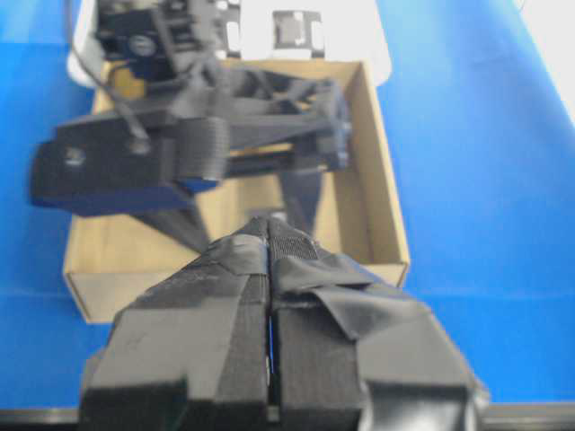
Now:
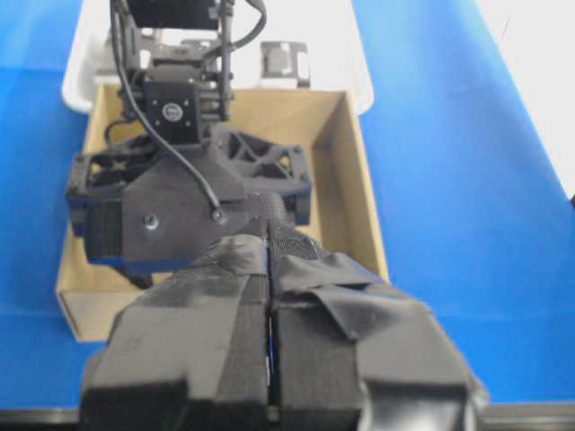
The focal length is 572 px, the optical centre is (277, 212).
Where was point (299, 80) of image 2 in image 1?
[313, 51]
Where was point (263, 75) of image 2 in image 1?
[276, 46]
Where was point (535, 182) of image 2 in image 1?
[562, 156]
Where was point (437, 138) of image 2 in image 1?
[459, 111]
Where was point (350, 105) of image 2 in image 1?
[367, 76]
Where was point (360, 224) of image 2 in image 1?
[380, 199]
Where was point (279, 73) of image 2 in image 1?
[293, 43]
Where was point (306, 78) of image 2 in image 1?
[321, 49]
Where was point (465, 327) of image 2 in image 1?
[490, 306]
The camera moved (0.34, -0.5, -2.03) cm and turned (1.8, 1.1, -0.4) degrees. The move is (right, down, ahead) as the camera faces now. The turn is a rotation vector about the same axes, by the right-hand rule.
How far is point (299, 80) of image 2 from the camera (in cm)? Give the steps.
In image 1: (313, 51)
Lens distortion: small
Corrected for the turn = (313, 51) rotated by (-1.8, -1.1, 0.4) degrees = (303, 71)
Disparity in y = 71 − 80 = -9 px, too small to triangulate
Depth ≈ 56.3 cm
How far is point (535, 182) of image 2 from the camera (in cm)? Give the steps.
In image 1: (562, 156)
Lens distortion: small
Corrected for the turn = (562, 156) rotated by (-1.8, -1.1, 0.4) degrees = (548, 176)
Disparity in x = 548 − 535 = 13 px
Pixels from centre = 548 − 277 = 271 px
Depth = (focal length × move right − pixels from centre × move ahead) / disparity = (572 × 0.34 − 271 × (-2.03)) / 13 = (194.48 − (-550.13)) / 13 = 744.61 / 13 = 57.3 cm
